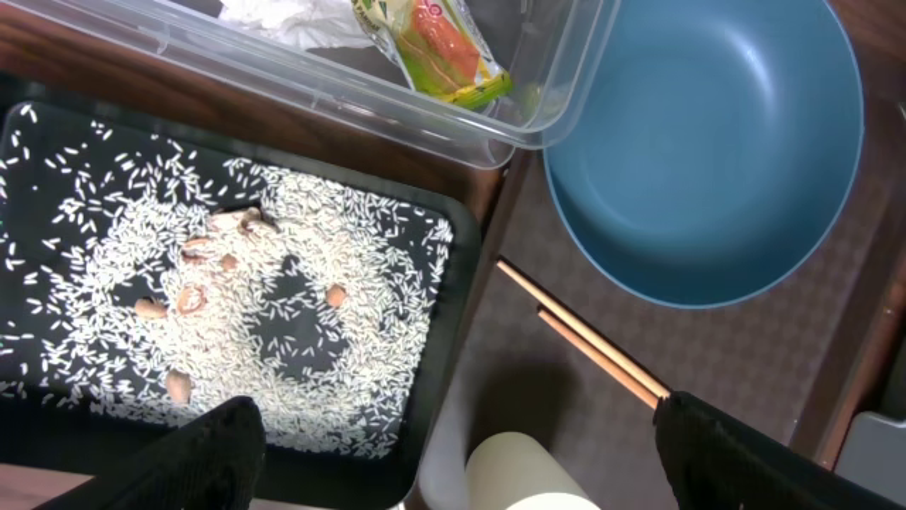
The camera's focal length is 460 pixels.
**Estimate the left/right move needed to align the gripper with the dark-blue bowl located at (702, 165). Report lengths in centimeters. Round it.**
17 centimeters right

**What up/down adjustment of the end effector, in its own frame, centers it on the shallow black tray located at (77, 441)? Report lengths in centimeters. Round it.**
13 centimeters down

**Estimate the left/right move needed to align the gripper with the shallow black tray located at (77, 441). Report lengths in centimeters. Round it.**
21 centimeters left

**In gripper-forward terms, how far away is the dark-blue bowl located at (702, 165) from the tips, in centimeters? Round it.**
24 centimeters

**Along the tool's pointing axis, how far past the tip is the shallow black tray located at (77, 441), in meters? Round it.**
0.11 meters

